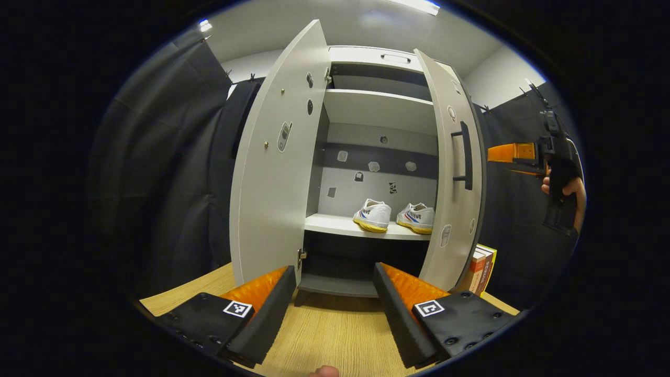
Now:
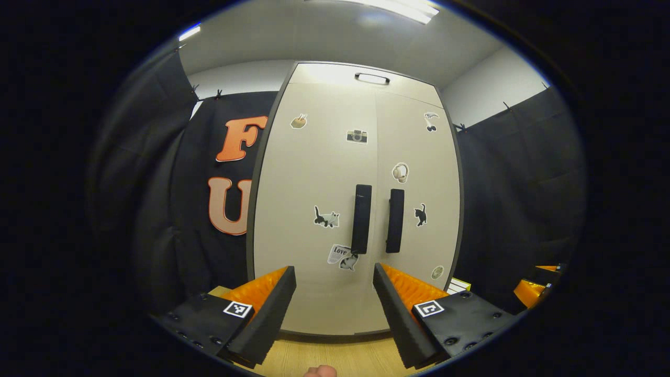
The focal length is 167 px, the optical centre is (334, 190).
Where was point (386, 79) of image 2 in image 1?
[408, 60]
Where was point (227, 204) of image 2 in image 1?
hidden
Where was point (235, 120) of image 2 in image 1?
hidden
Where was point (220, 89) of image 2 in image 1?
[253, 73]
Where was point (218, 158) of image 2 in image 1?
hidden
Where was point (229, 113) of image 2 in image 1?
hidden
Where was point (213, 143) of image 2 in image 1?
hidden
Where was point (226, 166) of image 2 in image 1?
hidden
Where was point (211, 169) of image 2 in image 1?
hidden
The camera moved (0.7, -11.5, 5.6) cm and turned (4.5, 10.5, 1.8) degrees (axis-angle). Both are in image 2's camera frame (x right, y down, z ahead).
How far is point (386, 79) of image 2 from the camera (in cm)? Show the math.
In image 1: (408, 60)
Lens distortion: too large to triangulate
Depth by eye ≈ 42.9 cm
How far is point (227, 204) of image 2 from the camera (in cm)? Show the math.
In image 1: hidden, so can't triangulate
Depth by eye ≈ 72.8 cm
